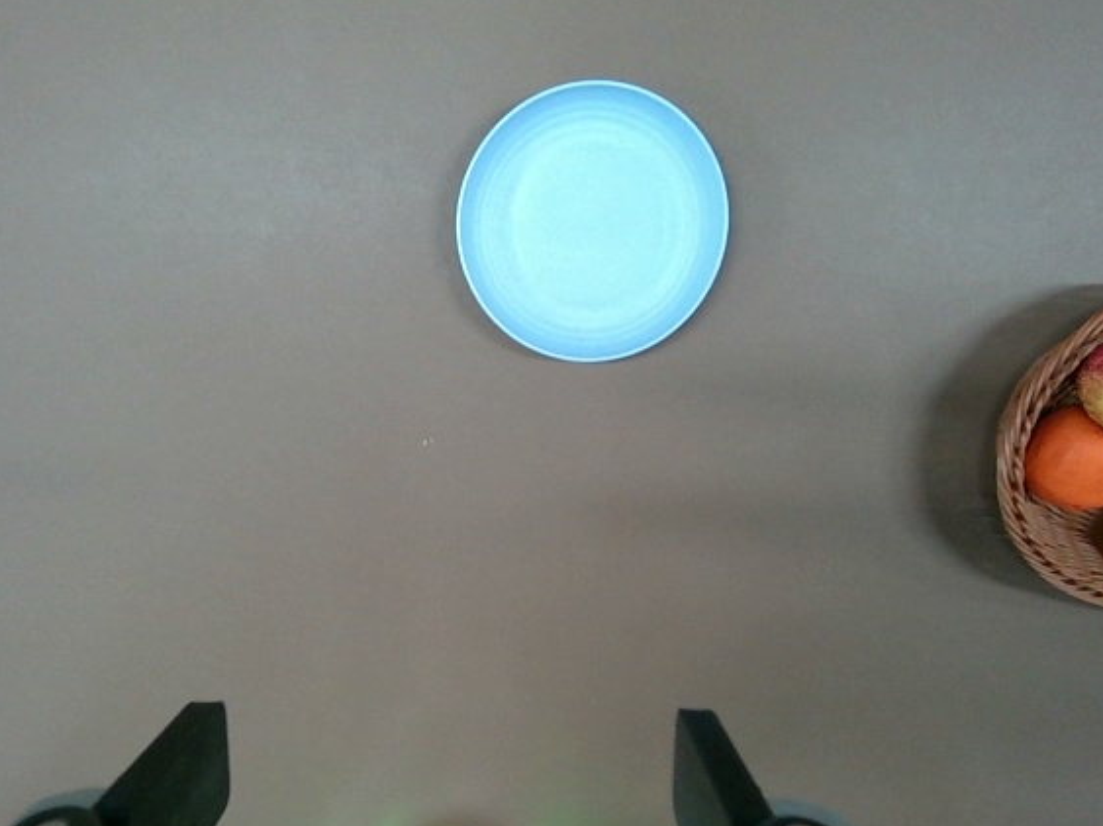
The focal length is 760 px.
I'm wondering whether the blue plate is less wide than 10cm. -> No.
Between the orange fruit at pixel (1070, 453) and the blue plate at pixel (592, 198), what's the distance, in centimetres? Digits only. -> 38.5
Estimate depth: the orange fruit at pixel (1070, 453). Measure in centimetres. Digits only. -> 52.9
